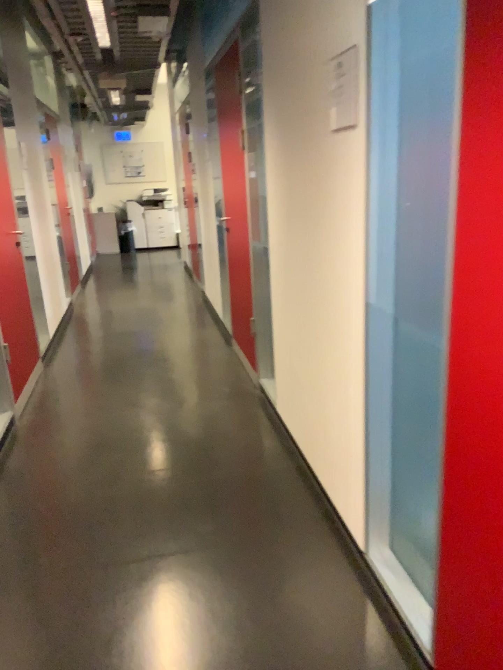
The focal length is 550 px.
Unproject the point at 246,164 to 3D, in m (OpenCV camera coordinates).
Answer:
(-0.02, -0.97, 3.30)

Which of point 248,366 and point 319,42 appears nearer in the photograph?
point 319,42

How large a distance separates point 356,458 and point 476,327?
3.04 feet

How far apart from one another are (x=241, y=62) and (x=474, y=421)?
8.72 feet

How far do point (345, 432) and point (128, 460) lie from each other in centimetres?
132

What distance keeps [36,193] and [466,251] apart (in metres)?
4.29

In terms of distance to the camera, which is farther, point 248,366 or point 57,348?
point 57,348

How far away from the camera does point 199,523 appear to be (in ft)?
7.45

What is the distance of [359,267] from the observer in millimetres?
1726

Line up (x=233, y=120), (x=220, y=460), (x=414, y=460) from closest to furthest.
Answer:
(x=414, y=460) → (x=220, y=460) → (x=233, y=120)

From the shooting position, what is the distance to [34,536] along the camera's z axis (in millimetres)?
2240

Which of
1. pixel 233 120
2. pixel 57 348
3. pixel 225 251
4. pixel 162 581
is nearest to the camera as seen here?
pixel 162 581

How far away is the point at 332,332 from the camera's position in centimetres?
196

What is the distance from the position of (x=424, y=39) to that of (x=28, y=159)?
387cm

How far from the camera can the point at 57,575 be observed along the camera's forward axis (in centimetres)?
201

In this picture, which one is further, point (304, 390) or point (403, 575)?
point (304, 390)

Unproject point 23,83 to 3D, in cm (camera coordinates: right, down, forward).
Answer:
(-178, -192, 434)

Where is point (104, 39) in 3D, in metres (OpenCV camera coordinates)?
(-0.96, -1.91, 3.65)

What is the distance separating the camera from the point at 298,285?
236cm

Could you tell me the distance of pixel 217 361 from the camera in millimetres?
4219

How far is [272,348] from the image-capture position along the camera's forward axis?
9.43 feet

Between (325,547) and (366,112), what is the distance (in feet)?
5.05

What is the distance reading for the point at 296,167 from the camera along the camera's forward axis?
7.29 ft
